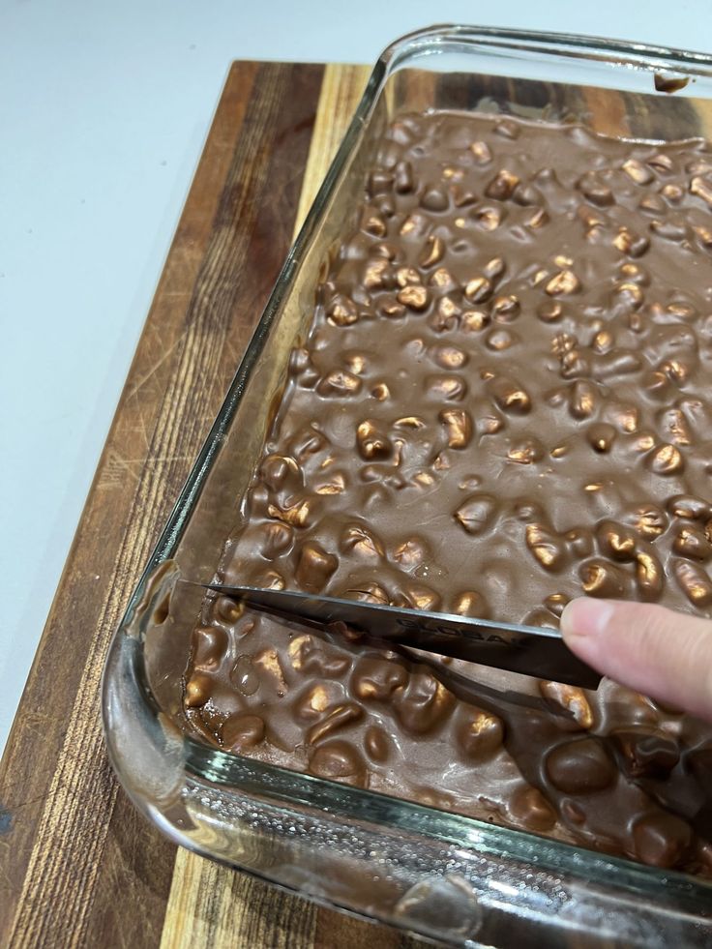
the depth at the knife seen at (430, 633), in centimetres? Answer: ~34.1 cm.
